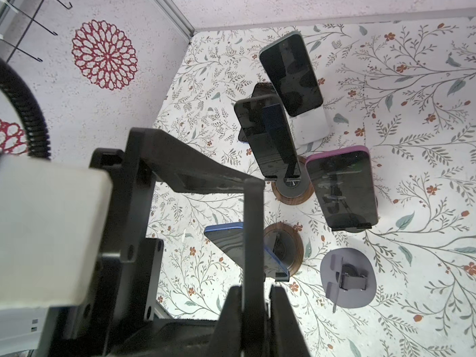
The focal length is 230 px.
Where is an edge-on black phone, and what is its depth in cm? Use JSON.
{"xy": [258, 111], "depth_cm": 31.1}
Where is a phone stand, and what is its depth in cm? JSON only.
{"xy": [283, 241], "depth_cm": 41.7}
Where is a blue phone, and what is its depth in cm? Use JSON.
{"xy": [224, 234], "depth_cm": 29.4}
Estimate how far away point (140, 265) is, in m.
0.150
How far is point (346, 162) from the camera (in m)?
0.255
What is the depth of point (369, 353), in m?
0.325
